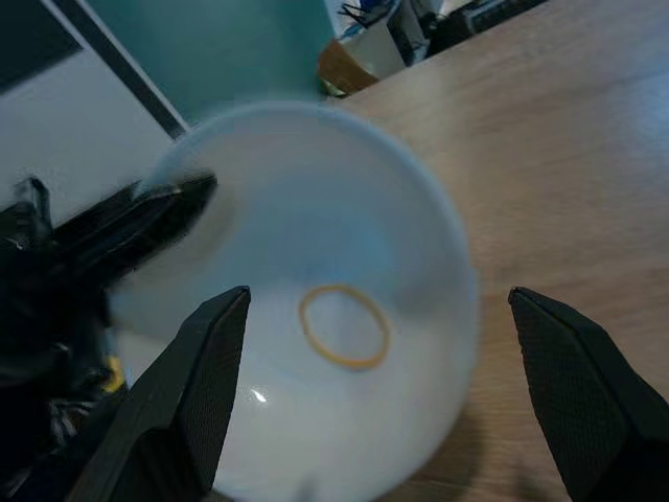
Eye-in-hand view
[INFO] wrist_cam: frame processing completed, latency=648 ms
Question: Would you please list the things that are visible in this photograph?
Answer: A white bowl, a yellow-orange ring, dark gripper jaws, a black mechanical-looking object, a wooden surface and some indistinct background items are visible.

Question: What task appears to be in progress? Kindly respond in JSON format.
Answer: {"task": "handling a white bowl that contains a thin yellow-orange ring", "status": "appears to be in progress"}

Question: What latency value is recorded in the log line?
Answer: 648 ms

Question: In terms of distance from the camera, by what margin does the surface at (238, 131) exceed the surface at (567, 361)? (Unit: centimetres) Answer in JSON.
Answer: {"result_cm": 6.2}

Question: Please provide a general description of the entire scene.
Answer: A white bowl containing a thin yellow-orange ring is seen above a wooden surface, with the dark jaws of a gripper in the foreground. Another black mechanical-looking object reaches the bowl's rim from the left. Some indistinct items lie in the background near a teal area.

